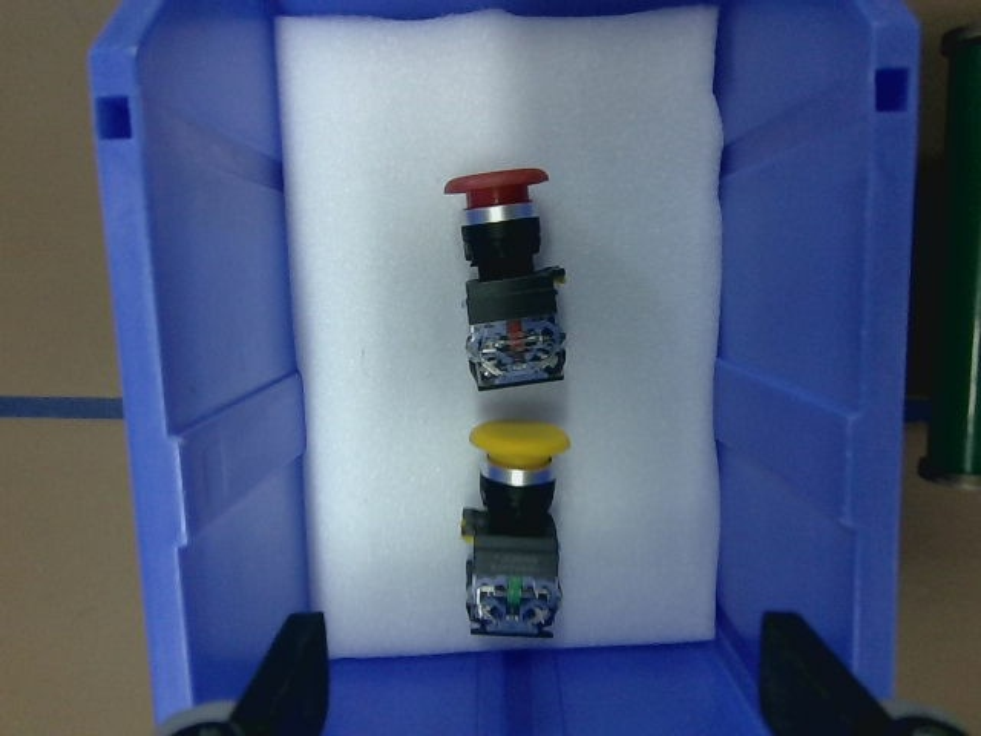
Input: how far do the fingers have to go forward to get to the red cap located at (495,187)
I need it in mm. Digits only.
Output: 101
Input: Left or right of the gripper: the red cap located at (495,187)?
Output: left
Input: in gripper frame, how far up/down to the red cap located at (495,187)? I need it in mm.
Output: up: 111
